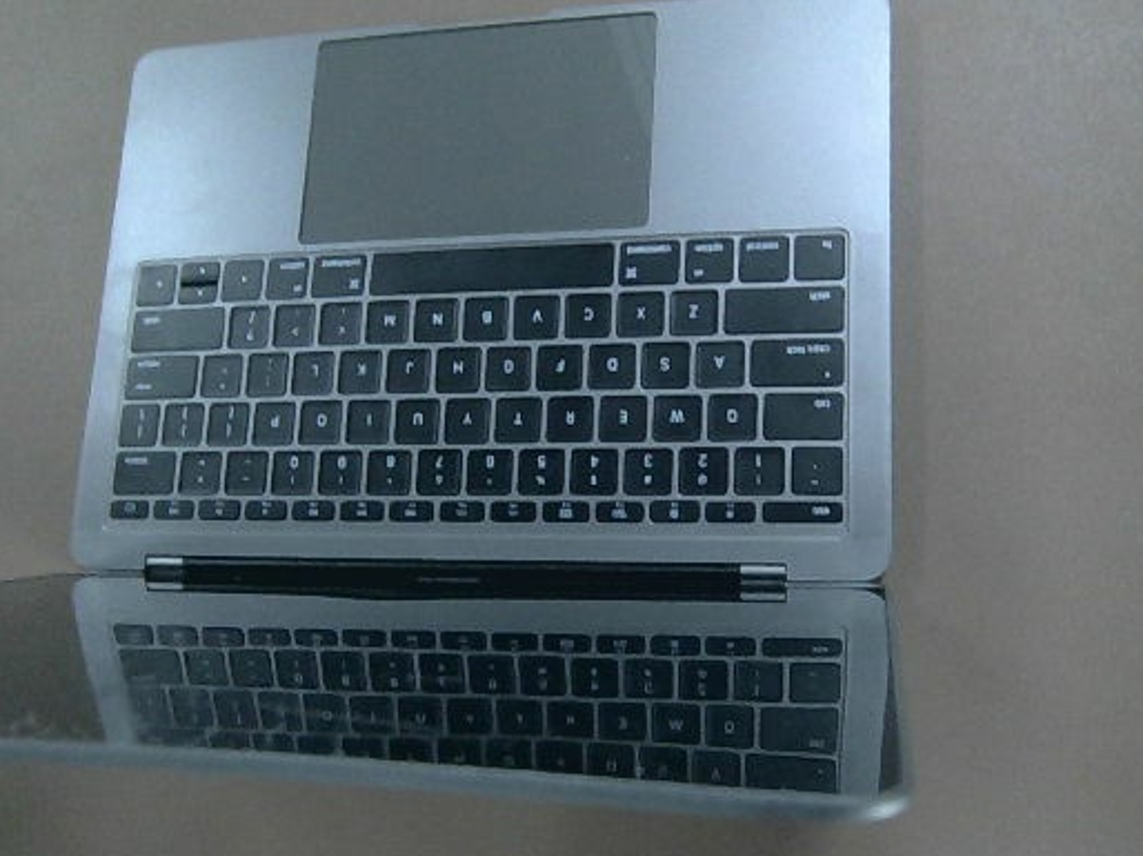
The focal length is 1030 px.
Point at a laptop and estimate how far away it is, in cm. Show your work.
Pixel: (501, 310)
Edge pixels: (101, 315), (888, 343)
Size in the image = sqrt((888 - 101)^2 + (343 - 315)^2) = 787 px
Real size ≈ 30.5 cm
Depth = focal length * real size / size in the image = 1030 * 30.5 / 787 = 39.9 cm
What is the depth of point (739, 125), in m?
0.371
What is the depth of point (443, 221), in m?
0.385
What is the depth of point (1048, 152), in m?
0.355
